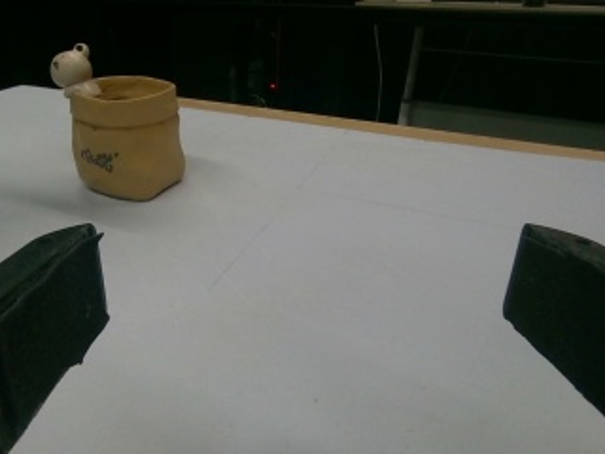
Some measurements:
(1) Check the photo: how much farther is the spot at (307,195) than the sack-shaped pot located at (127,139)?
1: 0.061 metres
2: 0.044 metres
Solution: 2
(2) how far away is the spot at (190,224) from the camera in this shot
1: 0.277 metres
2: 0.078 metres
3: 0.147 metres
Solution: 1
(3) Tell me if the spot at (535,197) is nearer to the camera than 0.49 metres.
1: Yes
2: No
Solution: 1
(4) Is the spot at (503,108) less than 0.7 metres from the camera?
1: No
2: Yes
Solution: 1
